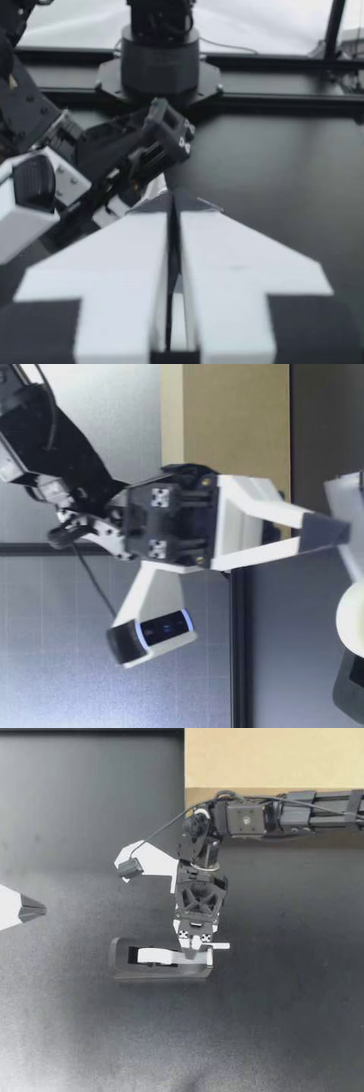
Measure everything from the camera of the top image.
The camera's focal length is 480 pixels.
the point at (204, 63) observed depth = 818 mm.
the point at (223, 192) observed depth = 580 mm.
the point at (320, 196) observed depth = 580 mm.
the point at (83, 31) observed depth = 987 mm.
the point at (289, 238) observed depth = 518 mm.
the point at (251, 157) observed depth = 643 mm.
